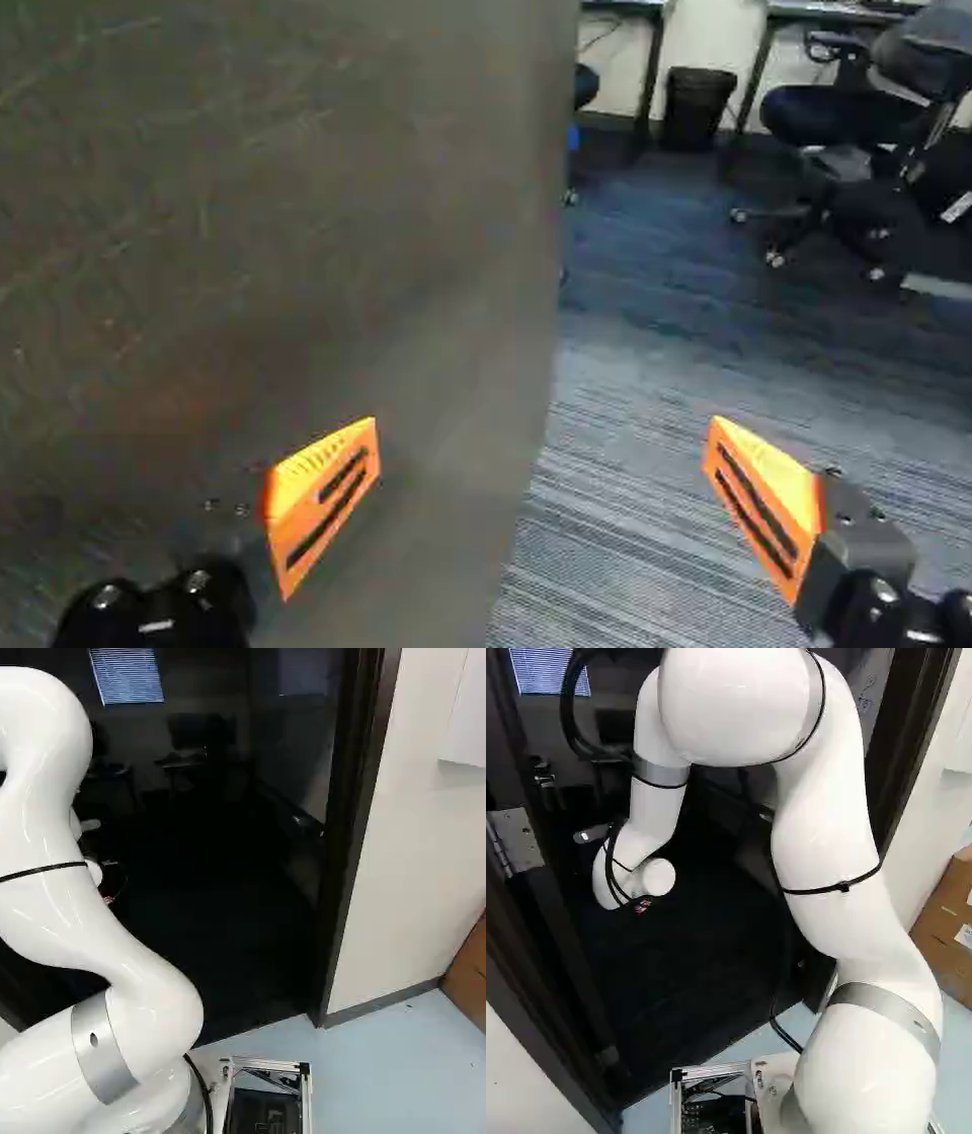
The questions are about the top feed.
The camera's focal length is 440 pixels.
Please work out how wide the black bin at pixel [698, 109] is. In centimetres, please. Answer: Approx. 32.6 centimetres
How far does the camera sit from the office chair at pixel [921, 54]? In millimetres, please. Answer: Approx. 1297 millimetres
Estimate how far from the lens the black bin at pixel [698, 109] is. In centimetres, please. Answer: Approx. 245.0 centimetres
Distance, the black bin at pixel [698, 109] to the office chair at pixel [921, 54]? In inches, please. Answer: Approx. 48.9 inches
